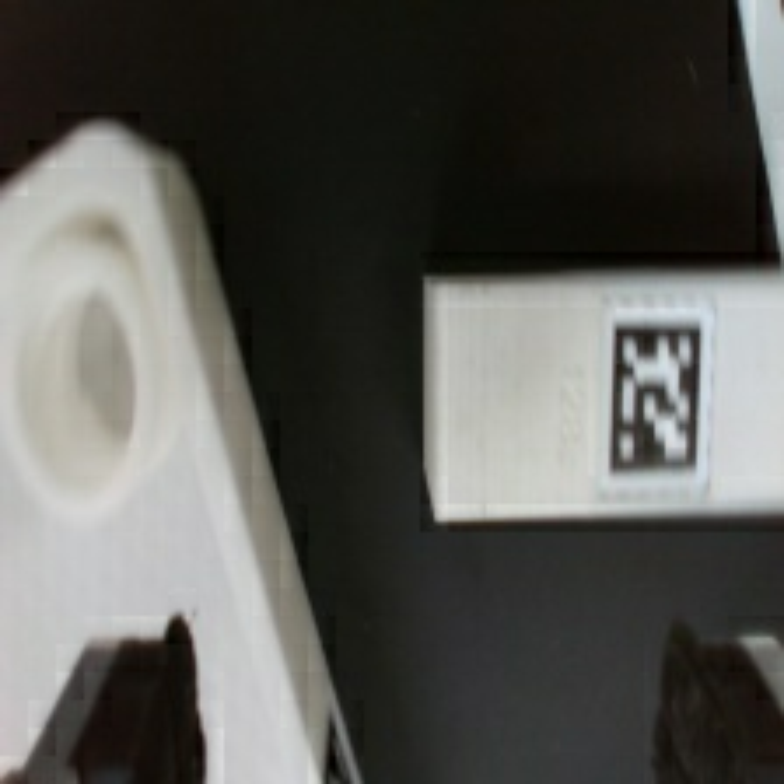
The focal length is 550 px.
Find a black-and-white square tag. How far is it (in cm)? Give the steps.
Pixel: (659, 355)
Edge pixels: (608, 395), (709, 398)
Span in the image = √((709 - 608)² + (398 - 395)²) = 101 px
Real span ≈ 2.3 cm
Depth = focal length × real span / span in the image = 550 × 2.3 / 101 = 12.5 cm
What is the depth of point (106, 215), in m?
0.126
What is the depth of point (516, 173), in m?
0.149
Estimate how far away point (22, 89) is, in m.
0.142
